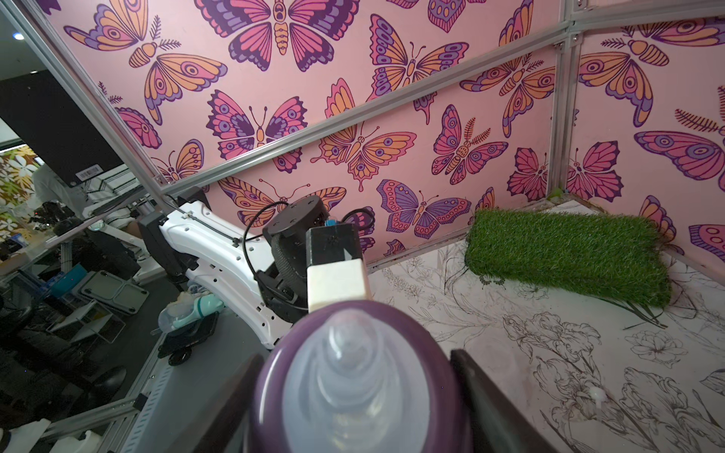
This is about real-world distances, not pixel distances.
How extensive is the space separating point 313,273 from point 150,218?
33.8 centimetres

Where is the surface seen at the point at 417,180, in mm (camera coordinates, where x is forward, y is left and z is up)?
(715, -172, 110)

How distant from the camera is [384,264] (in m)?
0.782

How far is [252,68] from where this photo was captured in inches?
21.72

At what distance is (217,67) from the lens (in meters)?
0.544

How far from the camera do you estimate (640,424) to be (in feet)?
1.131

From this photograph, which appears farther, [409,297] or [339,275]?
[409,297]

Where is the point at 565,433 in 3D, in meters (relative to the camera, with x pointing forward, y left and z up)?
(0.362, -0.298, -0.281)

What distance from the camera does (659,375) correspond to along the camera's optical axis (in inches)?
14.76

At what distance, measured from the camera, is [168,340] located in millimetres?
755

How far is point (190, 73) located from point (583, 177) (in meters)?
0.985

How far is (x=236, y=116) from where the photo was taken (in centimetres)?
59.3

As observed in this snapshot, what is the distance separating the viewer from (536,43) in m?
0.561

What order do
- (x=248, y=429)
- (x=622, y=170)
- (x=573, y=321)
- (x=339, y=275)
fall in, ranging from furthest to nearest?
(x=622, y=170), (x=573, y=321), (x=339, y=275), (x=248, y=429)

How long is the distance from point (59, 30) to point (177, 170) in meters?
0.294

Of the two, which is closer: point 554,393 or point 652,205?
point 554,393

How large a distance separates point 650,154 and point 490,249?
34.2cm

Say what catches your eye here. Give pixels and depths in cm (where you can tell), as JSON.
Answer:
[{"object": "translucent silicone nipple", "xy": [354, 377]}, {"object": "domed purple collar", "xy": [270, 400], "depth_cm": 7.1}]
